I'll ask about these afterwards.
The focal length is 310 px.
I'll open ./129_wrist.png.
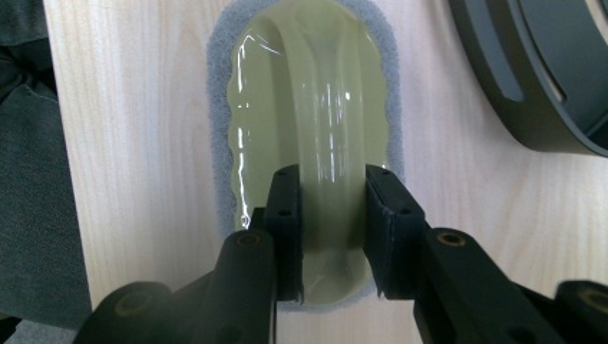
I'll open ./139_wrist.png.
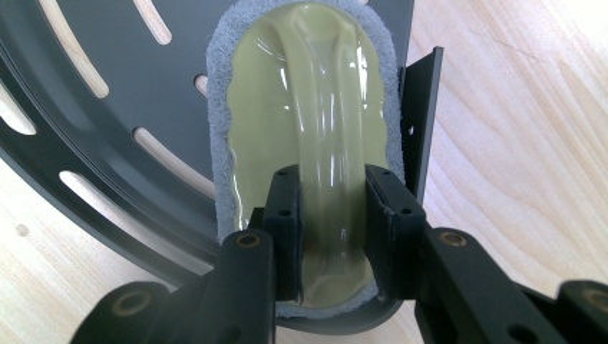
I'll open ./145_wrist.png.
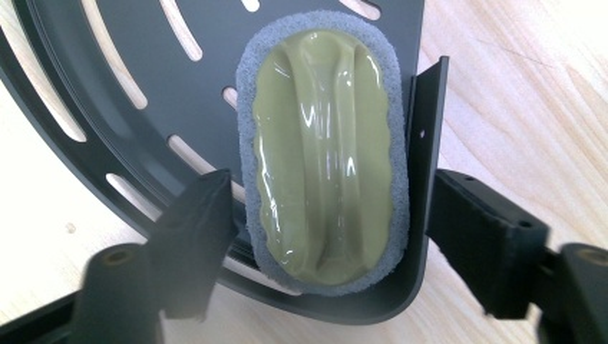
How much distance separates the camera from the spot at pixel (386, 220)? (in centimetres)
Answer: 14.0 cm
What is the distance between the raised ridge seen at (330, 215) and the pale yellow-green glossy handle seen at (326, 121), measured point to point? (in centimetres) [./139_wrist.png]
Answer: 2.8 cm
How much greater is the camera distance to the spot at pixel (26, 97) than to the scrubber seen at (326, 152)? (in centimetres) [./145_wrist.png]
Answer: 2.7 cm
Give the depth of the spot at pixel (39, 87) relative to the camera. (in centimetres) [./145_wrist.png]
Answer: 17.1 cm
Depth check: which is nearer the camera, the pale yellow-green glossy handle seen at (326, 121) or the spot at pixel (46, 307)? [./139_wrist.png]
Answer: the pale yellow-green glossy handle seen at (326, 121)
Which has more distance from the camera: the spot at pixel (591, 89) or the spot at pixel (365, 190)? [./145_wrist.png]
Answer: the spot at pixel (591, 89)
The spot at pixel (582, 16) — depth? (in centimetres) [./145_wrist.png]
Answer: 16.9 cm
